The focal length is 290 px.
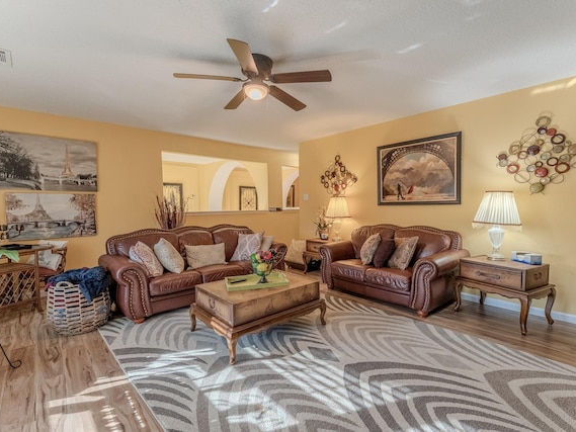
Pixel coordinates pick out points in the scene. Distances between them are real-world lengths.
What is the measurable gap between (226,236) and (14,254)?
2.46 metres

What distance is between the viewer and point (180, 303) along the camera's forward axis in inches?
127

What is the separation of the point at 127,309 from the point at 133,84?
7.76 ft

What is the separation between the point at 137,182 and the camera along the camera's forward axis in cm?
466

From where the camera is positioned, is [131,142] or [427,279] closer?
[427,279]

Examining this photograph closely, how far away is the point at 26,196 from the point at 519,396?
5484 mm

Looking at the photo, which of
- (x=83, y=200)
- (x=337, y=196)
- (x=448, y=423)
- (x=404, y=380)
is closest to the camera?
(x=448, y=423)

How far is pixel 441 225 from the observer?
4053mm

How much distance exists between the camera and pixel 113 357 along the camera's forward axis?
228 centimetres

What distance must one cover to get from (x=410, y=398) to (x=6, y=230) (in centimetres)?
466

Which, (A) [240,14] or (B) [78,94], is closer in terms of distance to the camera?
(A) [240,14]

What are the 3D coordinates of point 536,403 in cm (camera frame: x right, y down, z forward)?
(153, 116, 182)

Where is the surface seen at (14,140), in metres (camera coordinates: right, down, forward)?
(-3.56, -0.99, 3.57)

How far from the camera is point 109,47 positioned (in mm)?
2256

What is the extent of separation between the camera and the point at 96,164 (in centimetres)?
422

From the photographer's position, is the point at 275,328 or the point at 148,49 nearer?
the point at 148,49

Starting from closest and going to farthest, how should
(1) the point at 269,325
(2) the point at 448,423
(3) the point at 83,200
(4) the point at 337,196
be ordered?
(2) the point at 448,423
(1) the point at 269,325
(3) the point at 83,200
(4) the point at 337,196

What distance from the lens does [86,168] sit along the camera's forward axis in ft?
13.5

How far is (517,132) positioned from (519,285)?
1.81 m

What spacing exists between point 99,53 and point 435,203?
421 cm

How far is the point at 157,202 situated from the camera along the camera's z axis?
193 inches

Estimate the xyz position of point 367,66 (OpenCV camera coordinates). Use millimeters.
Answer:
(745, -1406, 2707)

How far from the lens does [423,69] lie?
2817 millimetres
